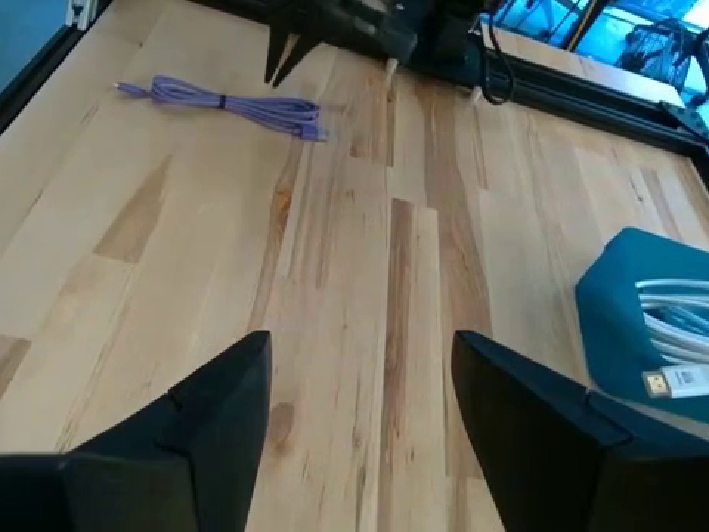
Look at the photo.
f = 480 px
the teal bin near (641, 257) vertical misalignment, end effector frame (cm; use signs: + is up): -6.9
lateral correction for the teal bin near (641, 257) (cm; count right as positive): 23.7
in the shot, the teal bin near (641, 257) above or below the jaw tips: above
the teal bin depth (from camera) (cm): 37.2
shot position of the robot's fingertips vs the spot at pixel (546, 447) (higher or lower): higher
